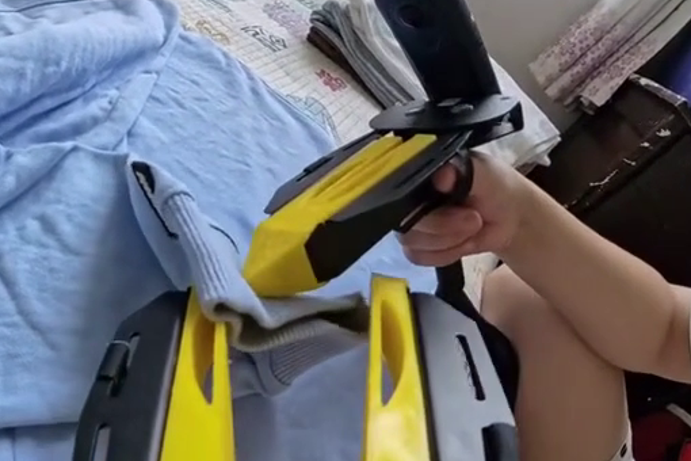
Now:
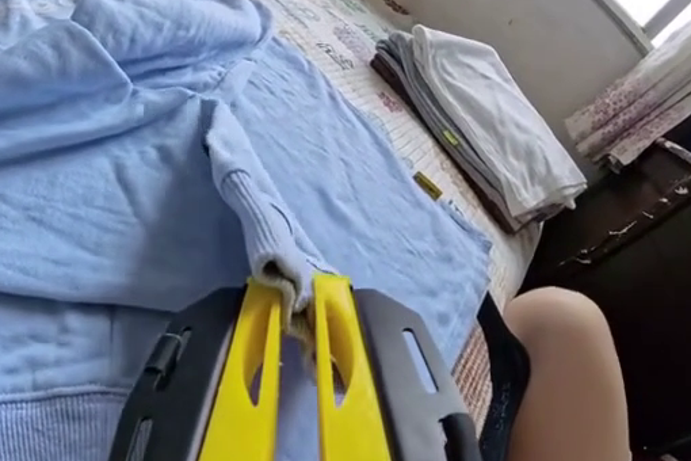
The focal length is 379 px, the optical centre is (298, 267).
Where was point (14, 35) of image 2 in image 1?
out of view
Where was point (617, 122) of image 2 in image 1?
[585, 61]
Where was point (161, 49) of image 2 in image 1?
[33, 94]
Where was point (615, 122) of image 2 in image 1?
[584, 62]
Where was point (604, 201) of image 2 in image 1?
[582, 144]
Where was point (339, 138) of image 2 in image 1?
[265, 143]
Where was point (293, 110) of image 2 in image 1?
[206, 121]
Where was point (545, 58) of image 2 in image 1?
[502, 2]
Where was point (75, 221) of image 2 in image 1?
out of view
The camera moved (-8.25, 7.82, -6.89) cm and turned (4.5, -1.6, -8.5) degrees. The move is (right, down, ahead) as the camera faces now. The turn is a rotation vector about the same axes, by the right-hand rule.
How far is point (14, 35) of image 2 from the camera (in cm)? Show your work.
Match in image 1: out of view, so can't triangulate
Depth ≈ 38.7 cm
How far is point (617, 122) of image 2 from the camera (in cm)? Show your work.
Match in image 1: (585, 61)
Lens distortion: too large to triangulate
Depth ≈ 143.8 cm
